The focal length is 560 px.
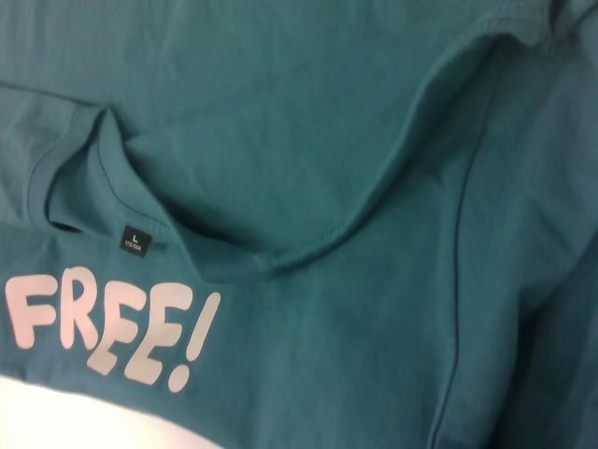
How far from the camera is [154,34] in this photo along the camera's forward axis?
1.102 feet

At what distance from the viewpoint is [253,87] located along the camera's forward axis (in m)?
0.295

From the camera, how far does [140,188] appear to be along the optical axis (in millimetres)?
326

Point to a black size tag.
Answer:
(136, 240)

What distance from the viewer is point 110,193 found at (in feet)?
1.139

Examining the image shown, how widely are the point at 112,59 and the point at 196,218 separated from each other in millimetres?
122

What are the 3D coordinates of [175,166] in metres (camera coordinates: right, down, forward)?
(-0.072, -0.033, 0.314)

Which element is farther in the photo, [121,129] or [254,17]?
[121,129]

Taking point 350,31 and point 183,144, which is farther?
point 183,144

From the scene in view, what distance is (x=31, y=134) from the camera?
1.284 ft

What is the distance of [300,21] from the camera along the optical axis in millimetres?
277

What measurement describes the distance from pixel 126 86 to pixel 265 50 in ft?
0.353

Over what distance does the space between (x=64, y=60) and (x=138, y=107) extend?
0.275ft

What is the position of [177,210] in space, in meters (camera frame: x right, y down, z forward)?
(-0.072, -0.009, 0.322)

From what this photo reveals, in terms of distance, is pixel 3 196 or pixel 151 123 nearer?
pixel 151 123

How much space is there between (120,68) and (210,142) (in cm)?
9.7

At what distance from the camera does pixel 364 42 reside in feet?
0.871

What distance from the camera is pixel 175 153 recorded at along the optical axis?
0.313m
